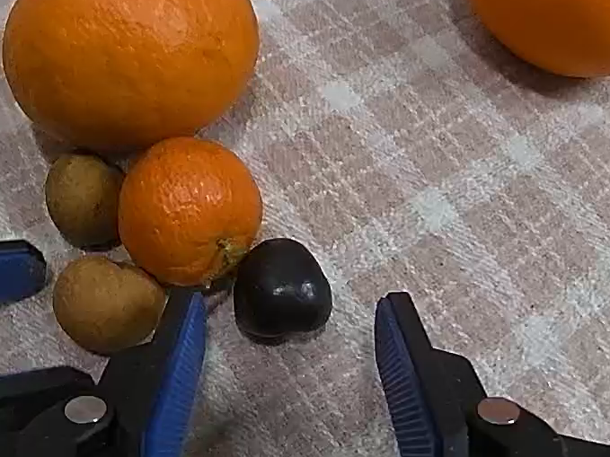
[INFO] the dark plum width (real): 0.9 inches
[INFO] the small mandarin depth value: 5.0 inches
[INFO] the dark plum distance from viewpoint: 5.1 inches
